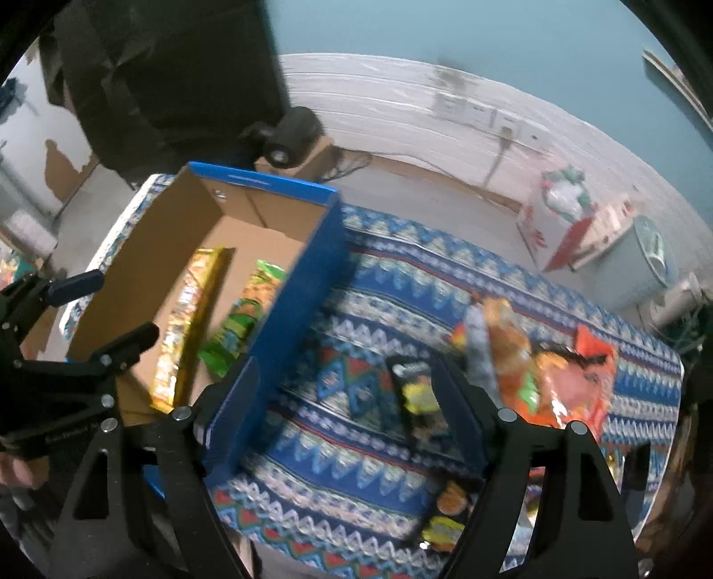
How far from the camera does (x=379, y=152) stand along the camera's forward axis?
884 millimetres

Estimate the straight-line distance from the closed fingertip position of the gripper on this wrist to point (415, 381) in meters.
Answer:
0.138

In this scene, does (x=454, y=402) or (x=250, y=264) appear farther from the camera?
(x=250, y=264)

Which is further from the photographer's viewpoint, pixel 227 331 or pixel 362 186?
pixel 362 186

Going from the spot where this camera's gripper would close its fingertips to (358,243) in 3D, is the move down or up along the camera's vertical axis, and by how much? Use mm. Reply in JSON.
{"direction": "up", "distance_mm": 91}

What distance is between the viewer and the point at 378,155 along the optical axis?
900 millimetres

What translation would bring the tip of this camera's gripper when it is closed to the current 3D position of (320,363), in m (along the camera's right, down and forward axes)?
(-0.027, 0.042, 0.148)

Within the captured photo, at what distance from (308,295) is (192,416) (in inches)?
7.60

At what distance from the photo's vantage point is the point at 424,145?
2.536 feet

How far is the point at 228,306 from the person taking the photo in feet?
1.063

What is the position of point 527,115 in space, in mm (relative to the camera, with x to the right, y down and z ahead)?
(486, -459, 503)

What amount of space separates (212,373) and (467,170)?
2.911ft

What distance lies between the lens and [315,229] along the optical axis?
22.2 centimetres

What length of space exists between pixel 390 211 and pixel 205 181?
24.55 inches

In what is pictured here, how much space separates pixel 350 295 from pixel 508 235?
710 mm

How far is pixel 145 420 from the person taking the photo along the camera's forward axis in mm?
230

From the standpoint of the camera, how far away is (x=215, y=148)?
2.173ft

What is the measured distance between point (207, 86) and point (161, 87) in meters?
0.143

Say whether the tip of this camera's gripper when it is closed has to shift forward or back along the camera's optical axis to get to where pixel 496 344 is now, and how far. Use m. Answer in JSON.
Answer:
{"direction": "forward", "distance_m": 0.066}

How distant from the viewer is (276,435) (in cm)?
25.0

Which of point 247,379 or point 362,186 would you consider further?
point 362,186

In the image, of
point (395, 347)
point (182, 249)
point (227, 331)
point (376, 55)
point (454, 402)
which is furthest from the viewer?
point (376, 55)

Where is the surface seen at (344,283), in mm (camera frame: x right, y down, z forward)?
(-1, -6, 317)

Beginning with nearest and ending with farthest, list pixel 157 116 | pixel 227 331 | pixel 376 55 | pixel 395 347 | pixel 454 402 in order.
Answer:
pixel 454 402 < pixel 227 331 < pixel 395 347 < pixel 157 116 < pixel 376 55

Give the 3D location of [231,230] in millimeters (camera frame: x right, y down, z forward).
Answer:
(-168, -86, 376)

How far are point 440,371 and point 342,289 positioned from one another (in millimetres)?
220

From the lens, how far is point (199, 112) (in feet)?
1.767
